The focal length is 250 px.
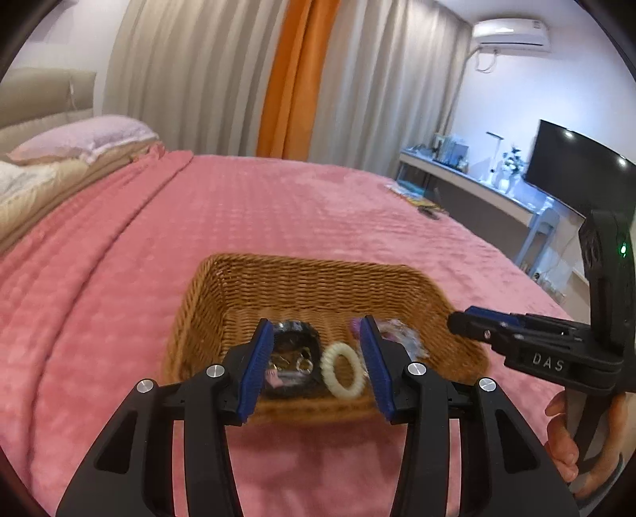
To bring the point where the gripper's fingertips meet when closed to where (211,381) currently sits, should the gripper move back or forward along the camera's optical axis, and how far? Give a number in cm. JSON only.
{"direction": "back", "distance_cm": 6.0}

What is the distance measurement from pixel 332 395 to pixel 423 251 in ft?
1.479

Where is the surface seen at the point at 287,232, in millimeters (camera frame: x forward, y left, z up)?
(483, 61, 62)

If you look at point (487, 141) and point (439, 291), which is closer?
point (439, 291)

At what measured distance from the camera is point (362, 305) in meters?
0.312

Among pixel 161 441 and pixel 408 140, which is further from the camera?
pixel 408 140

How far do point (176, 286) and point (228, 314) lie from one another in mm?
94

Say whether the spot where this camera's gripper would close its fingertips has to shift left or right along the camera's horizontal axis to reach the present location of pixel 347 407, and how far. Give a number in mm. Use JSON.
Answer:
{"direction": "right", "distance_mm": 20}

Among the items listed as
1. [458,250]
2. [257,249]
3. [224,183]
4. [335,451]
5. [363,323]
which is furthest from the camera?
[224,183]

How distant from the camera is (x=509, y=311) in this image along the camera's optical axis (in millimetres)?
383

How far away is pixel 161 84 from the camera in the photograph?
116.9cm

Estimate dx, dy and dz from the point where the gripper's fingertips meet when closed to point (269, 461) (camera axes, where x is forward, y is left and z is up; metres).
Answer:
(0.011, 0.038, -0.119)

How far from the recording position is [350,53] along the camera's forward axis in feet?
4.664

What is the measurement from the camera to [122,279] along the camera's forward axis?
10.39 inches

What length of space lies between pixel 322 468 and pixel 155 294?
0.895ft

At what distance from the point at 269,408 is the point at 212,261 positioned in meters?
0.171

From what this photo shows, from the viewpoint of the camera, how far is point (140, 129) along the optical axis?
0.797 m

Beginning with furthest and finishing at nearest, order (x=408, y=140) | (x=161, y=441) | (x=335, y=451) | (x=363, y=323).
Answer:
(x=408, y=140)
(x=335, y=451)
(x=363, y=323)
(x=161, y=441)

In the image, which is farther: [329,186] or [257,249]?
[329,186]

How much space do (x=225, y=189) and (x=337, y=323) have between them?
0.558 m

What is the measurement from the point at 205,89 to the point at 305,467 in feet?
6.606

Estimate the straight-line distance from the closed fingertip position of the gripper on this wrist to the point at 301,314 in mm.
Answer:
159

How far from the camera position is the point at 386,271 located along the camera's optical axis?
31.1 centimetres

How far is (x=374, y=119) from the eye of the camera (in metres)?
1.795

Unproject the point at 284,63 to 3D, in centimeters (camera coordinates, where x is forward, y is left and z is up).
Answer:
(136.5, 24.7, 149.3)

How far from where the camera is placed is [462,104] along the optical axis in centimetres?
173.3

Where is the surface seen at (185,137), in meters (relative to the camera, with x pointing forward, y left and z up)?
(1.468, 0.993, 0.947)
